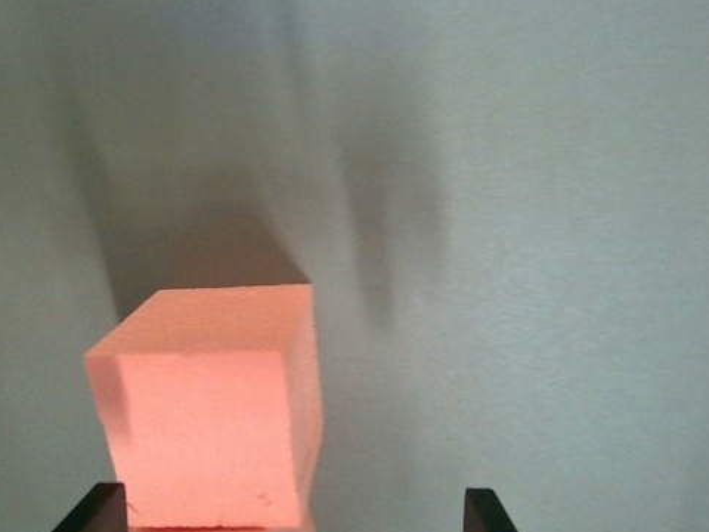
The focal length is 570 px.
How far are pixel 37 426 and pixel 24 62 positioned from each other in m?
0.14

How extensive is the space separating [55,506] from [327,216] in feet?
0.60

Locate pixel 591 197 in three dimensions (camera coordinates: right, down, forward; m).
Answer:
(0.078, -0.023, 0.194)

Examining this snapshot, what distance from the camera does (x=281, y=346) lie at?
0.15 meters

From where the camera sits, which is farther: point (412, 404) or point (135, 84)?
point (412, 404)

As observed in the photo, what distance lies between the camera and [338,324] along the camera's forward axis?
0.695 feet

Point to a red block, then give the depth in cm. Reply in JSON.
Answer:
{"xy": [217, 399], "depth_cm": 15.0}

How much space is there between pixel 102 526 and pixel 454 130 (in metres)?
0.15

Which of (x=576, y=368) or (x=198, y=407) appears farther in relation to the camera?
(x=576, y=368)

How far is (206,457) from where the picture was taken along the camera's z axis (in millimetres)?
155

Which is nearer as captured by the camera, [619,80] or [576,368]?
[619,80]

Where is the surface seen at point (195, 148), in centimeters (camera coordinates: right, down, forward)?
(-5.4, -4.0, 19.6)

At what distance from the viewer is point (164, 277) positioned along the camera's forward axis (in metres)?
0.21

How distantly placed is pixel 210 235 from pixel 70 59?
0.241 feet

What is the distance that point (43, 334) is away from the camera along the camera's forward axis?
220 mm

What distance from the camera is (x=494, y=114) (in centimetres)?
18.8

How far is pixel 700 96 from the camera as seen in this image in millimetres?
183

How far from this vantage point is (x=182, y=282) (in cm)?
21.0
